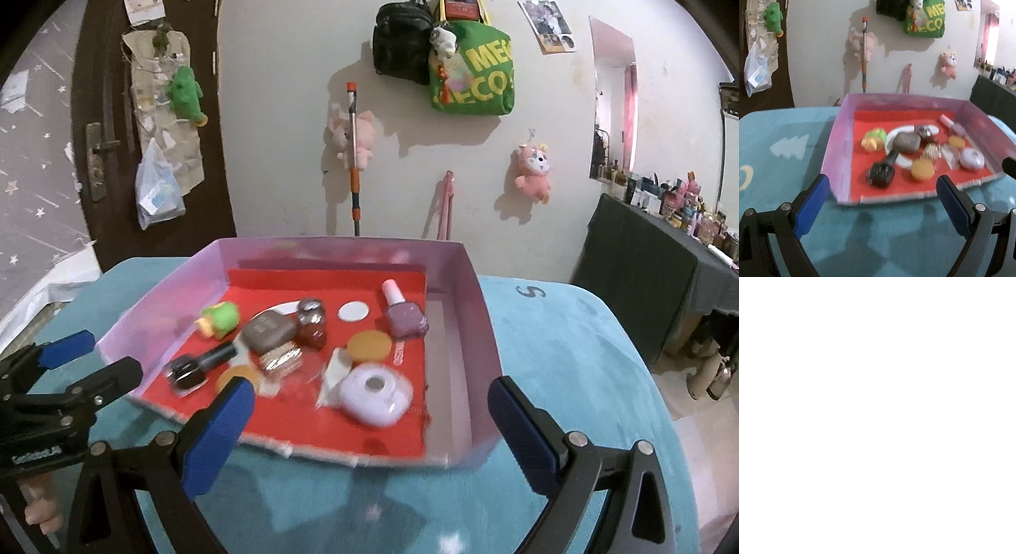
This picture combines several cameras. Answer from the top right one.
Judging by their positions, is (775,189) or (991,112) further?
(991,112)

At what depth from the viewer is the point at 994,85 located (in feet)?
3.05

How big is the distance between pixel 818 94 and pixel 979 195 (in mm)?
1335

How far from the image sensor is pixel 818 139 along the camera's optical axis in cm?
28.4

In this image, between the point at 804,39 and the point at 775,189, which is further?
the point at 804,39

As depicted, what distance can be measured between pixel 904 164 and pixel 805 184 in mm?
164

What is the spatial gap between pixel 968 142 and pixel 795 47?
4.438ft

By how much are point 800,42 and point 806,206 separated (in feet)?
4.33

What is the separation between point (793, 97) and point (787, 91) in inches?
5.01

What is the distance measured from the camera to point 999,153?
22.0 cm

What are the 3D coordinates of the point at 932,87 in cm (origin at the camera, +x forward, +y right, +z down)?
(123.5, 51.1, -46.9)

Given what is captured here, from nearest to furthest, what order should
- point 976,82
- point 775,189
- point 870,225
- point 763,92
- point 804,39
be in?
point 870,225, point 775,189, point 763,92, point 804,39, point 976,82

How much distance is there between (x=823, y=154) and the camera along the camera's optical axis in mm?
252

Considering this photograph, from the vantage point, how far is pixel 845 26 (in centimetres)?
87.1

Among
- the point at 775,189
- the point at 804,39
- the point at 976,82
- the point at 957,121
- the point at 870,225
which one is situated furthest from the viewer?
the point at 976,82

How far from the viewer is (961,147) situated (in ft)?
0.83

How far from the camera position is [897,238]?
142mm

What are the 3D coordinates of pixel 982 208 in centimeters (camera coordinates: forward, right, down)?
(6.1, 6.0, 4.1)

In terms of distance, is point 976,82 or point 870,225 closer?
point 870,225

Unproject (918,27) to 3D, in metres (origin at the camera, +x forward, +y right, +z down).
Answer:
(0.784, 0.286, -0.780)

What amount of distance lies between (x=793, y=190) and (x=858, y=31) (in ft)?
3.81

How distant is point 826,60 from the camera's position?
1032mm

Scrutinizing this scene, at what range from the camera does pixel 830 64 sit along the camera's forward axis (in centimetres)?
105.7
